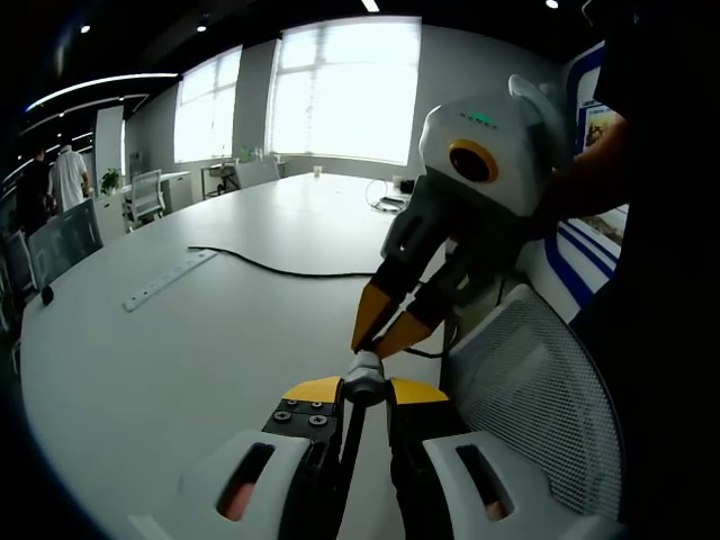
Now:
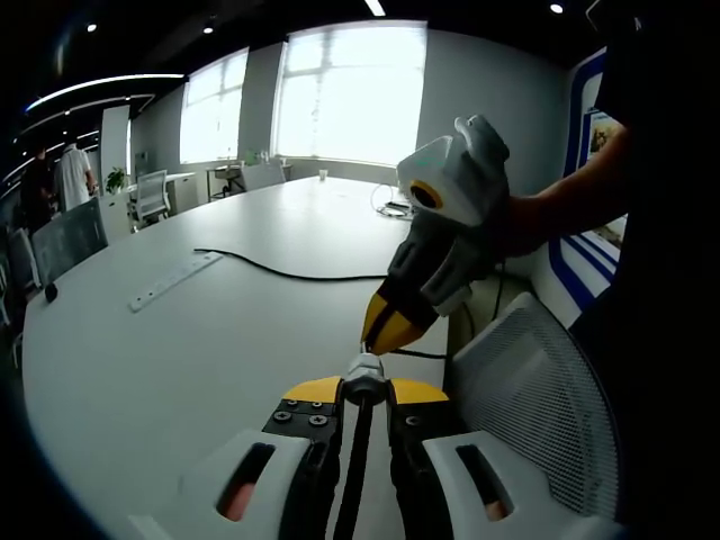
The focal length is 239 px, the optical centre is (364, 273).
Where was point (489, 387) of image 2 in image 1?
[488, 383]
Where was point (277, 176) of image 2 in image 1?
[271, 173]
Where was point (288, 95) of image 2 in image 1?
[282, 92]
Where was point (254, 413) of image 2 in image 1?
[252, 413]
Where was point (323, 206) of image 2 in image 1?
[318, 202]
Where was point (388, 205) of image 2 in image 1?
[383, 200]
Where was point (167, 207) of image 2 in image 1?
[161, 207]
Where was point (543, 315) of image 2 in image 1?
[542, 308]
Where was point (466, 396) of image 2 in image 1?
[464, 394]
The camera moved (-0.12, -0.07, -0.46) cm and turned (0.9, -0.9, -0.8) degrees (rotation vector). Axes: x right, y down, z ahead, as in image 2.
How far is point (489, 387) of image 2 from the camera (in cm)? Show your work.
Same point in image 1: (488, 383)
Lens distortion: too large to triangulate
Depth ≈ 24.7 cm
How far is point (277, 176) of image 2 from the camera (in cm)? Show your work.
Same point in image 1: (271, 173)
Lens distortion: too large to triangulate
Depth ≈ 164.5 cm
